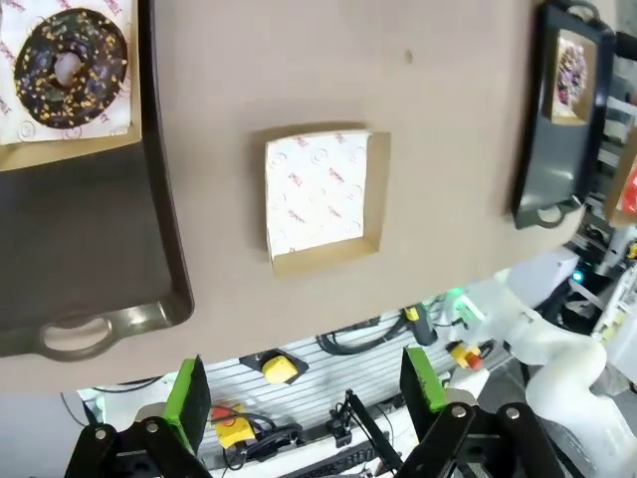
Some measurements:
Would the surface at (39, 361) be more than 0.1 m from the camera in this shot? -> Yep
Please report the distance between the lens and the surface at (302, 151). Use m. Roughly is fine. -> 0.34 m
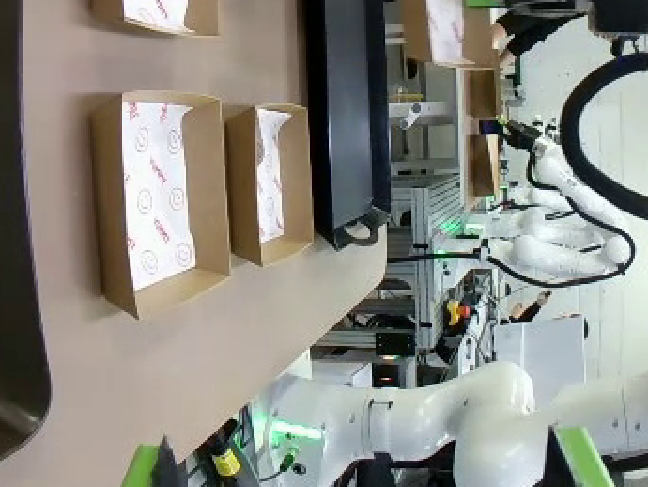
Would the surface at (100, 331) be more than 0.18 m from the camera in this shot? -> Yep
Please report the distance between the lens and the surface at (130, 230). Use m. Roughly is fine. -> 0.47 m
